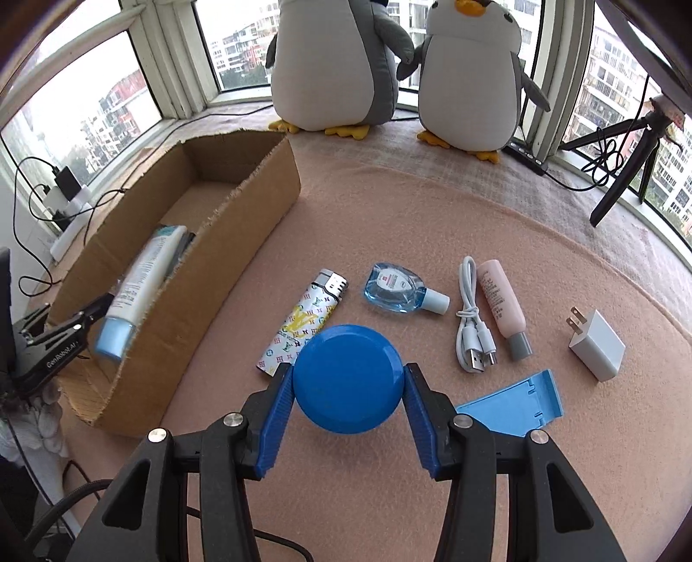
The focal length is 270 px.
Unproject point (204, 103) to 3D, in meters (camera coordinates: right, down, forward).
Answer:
(-0.339, -0.470, 0.436)

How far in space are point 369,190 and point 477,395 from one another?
194mm

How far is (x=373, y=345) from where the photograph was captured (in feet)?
0.356

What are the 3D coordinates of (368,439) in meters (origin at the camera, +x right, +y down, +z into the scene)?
(0.012, 0.080, 0.140)

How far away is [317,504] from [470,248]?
0.696 ft

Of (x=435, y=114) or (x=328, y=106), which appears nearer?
(x=435, y=114)

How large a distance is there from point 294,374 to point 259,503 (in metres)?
0.101

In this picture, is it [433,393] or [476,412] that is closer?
[433,393]

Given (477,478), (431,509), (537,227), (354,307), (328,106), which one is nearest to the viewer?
(477,478)

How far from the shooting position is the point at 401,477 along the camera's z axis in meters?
0.127

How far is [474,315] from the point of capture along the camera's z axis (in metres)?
0.155

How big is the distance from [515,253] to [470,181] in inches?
3.89

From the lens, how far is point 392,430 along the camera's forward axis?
0.141 m

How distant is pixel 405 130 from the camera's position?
29.7 cm

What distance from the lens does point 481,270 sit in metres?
0.169

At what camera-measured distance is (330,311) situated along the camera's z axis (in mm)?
174

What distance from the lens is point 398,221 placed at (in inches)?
8.43

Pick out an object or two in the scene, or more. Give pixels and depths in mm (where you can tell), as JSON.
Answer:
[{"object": "open cardboard box", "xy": [242, 208], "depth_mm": 163}, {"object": "patterned lighter", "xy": [309, 316], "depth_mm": 168}, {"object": "pink tube", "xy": [502, 303], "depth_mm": 154}, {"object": "white charger plug", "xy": [597, 342]}, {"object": "small clear blue bottle", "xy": [394, 290]}, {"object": "blue round tin", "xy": [346, 389], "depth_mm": 102}]
